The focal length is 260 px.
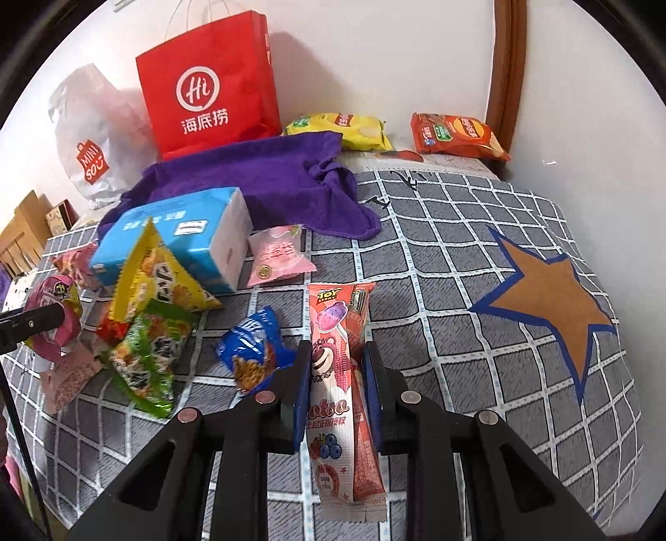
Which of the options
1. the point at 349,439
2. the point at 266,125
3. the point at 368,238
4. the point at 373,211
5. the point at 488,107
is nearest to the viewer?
the point at 349,439

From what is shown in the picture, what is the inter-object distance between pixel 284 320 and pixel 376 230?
0.386 ft

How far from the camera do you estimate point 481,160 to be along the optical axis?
1.368 ft

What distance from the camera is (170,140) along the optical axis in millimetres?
345

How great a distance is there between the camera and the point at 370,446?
8.3cm

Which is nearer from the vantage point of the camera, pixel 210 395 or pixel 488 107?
pixel 210 395

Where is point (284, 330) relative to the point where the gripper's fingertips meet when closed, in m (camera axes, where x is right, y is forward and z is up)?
(-0.039, 0.048, 0.002)

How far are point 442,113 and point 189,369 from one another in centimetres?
60.9

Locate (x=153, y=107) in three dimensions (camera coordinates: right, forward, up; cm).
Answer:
(-32.8, 28.5, 31.2)

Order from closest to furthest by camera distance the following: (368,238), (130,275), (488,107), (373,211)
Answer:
(130,275) < (368,238) < (373,211) < (488,107)

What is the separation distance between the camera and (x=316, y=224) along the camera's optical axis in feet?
0.80

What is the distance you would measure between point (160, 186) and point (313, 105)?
330 millimetres

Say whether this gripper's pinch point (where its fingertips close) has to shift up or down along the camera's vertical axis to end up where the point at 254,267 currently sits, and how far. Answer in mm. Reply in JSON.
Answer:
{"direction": "up", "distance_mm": 49}

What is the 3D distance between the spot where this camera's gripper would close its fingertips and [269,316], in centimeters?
6.5

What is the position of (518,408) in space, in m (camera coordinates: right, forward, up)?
(0.117, 0.122, -0.082)

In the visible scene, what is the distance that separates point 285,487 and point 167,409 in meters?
0.09

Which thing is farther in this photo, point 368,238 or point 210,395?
point 368,238

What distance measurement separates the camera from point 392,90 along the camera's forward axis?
0.40m

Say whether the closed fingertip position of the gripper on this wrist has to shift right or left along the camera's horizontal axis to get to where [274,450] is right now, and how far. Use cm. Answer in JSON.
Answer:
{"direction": "left", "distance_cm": 2.1}

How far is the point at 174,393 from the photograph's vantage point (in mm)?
140

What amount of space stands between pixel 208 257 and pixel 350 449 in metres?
0.15

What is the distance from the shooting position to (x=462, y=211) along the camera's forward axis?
265 millimetres

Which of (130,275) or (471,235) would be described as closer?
(130,275)

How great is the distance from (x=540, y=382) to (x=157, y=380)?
26.2cm

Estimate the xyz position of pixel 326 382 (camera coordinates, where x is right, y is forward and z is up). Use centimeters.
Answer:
(-0.5, 10.0, -4.1)

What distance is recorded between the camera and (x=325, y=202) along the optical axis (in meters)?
0.23

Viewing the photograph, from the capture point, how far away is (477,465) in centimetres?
5.1
